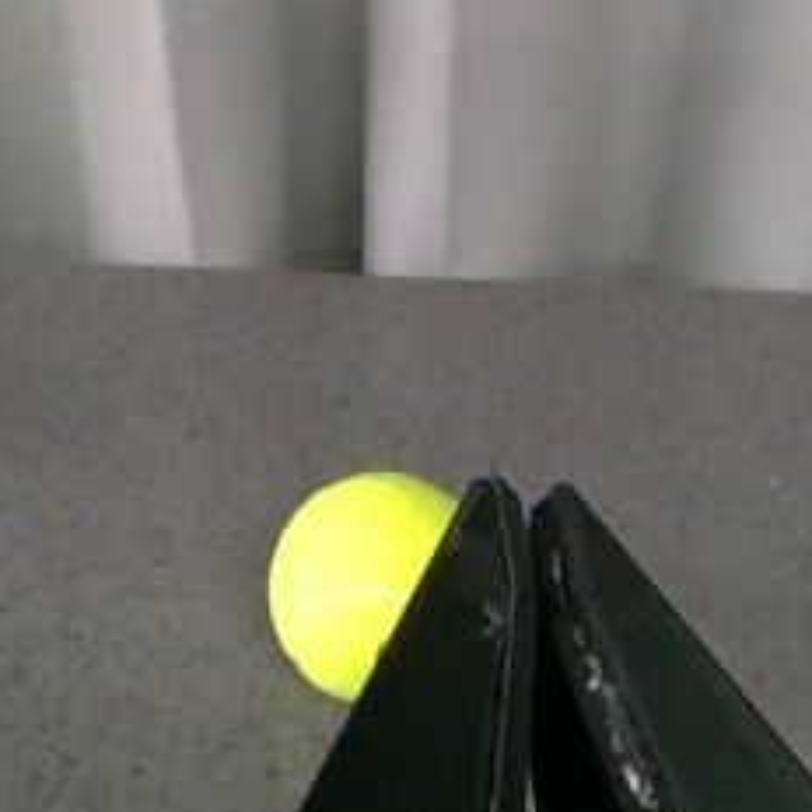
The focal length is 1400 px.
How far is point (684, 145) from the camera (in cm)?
61.5
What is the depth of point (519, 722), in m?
0.077
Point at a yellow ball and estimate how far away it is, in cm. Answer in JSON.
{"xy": [348, 579], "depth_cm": 39.0}
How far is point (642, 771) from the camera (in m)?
0.071
